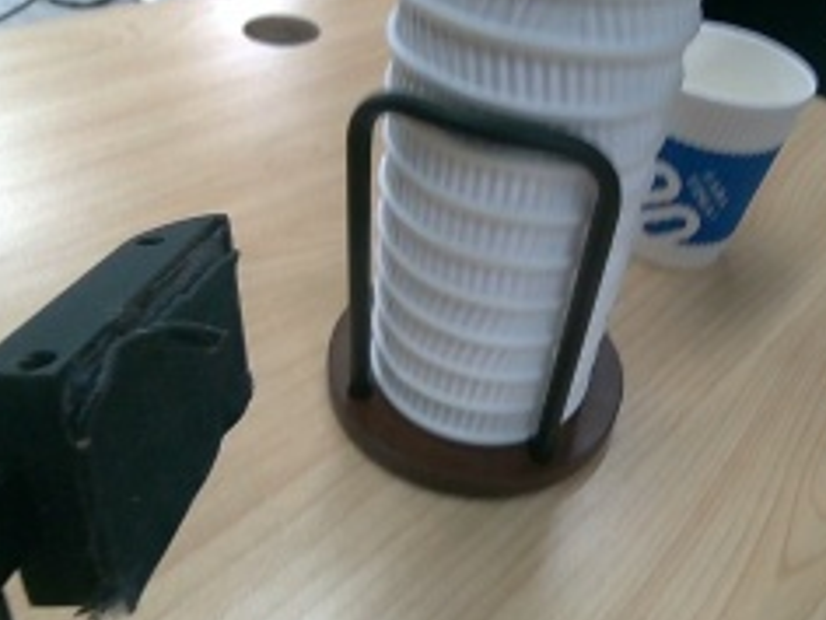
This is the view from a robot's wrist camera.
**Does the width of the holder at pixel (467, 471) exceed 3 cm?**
yes

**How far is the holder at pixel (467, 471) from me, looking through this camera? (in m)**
about 0.239 m

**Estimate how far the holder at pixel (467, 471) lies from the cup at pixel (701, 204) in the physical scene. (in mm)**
about 160 mm

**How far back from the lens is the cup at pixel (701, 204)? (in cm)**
about 32.7 cm

